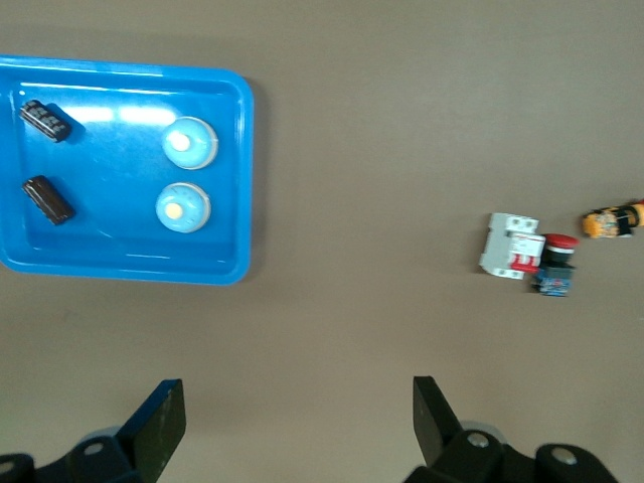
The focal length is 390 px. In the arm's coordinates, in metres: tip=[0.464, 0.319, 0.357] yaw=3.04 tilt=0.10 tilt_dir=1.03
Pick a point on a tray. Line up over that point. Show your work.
Tray: at (122, 253)
Going straight down, the gripper lands at: (324, 233)
Error right in the image ≈ -0.273 m
Error up in the image ≈ -0.025 m
Image right, in the arm's axes = (cos(yaw), sin(yaw)) = (cos(3.04), sin(3.04)) = (-0.995, 0.101)
Image up, in the arm's axes = (-sin(yaw), cos(yaw)) = (-0.101, -0.995)
Move = error right × image right + error up × image up = -0.273 × (-0.995, 0.101) + (-0.025) × (-0.101, -0.995) = (0.274, -0.003) m
New position = tip + move = (0.464, 0.319) + (0.274, -0.003) = (0.738, 0.316) m
Distance to move = √(0.274² + (-0.003)²) = 0.274 m
Already lined up (within 0.02 m)? 0.274 ≥ 0.02, so no
